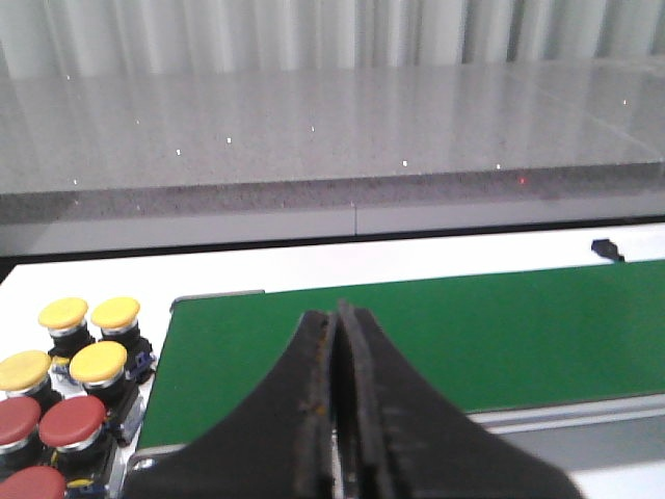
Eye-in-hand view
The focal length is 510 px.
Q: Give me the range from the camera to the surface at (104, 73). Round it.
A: 103 cm
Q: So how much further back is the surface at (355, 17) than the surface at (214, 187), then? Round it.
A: 51 cm
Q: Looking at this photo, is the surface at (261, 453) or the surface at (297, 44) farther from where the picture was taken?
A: The surface at (297, 44)
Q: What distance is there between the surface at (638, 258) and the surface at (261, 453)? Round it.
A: 65 cm
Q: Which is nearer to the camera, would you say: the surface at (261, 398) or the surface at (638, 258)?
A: The surface at (261, 398)
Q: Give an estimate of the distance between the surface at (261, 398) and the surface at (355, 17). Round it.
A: 113 cm
